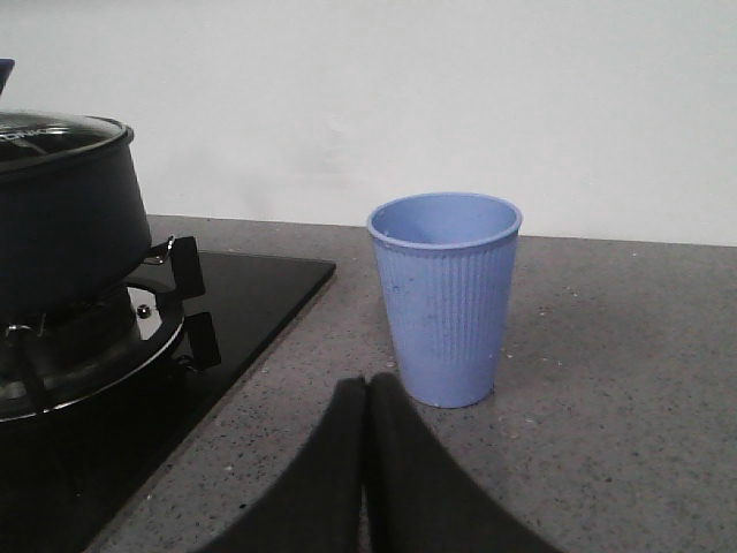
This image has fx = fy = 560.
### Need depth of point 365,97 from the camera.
53.7 cm.

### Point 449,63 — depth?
50.0 cm.

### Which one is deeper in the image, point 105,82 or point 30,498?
Point 105,82.

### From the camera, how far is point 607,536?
24.2 cm.

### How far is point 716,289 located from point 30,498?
45.8 cm.

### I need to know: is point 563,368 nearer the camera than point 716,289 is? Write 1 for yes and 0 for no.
1

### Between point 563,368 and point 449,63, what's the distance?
28.9 cm.

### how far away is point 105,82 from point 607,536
63.3 cm.

